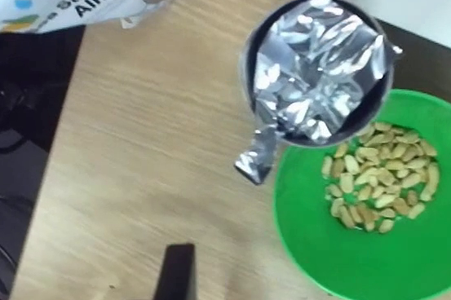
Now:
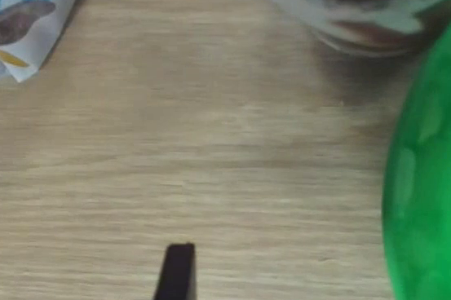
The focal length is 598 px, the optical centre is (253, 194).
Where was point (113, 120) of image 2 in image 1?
[164, 65]
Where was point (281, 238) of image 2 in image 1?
[226, 152]
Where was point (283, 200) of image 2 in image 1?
[233, 135]
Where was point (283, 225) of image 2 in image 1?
[229, 146]
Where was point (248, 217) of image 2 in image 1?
[214, 136]
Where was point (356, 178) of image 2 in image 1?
hidden
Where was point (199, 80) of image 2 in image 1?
[214, 65]
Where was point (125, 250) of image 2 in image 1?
[146, 130]
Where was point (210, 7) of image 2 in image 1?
[233, 34]
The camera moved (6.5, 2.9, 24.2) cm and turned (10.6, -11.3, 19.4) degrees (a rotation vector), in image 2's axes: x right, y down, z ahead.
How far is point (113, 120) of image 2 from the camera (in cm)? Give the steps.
Same point in image 1: (164, 65)
Lens distortion: small
With the camera's turn undone = (164, 65) rotated by (-10.6, 11.3, -19.4) degrees = (263, 193)
Disparity in x = 263 - 113 = 150 px
Pixels from centre = 263 - 253 = 10 px
Depth = (focal length · move right - pixels from centre · move ahead) / disparity = (598 · 6.5 - 10 · 24.2) / 150 = (3887 - 242) / 150 = 3645 / 150 = 24.3 cm
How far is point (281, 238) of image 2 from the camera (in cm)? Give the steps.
Same point in image 1: (226, 152)
Lens distortion: small
With the camera's turn undone = (226, 152) rotated by (-10.6, 11.3, -19.4) degrees = (349, 253)
Disparity in x = 349 - 281 = 68 px
Pixels from centre = 349 - 253 = 96 px
Depth = (focal length · move right - pixels from centre · move ahead) / disparity = (598 · 6.5 - 96 · 24.2) / 68 = (3887 - 2323.2) / 68 = 1563.8 / 68 = 23.0 cm
